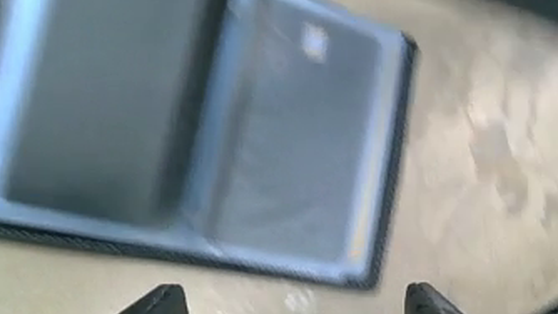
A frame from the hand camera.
Does a move to the right take the gripper toward the dark card? Reply YES or NO. NO
Which sideways direction, as seen in the image, moves the gripper toward the card holder at x=172, y=91? left
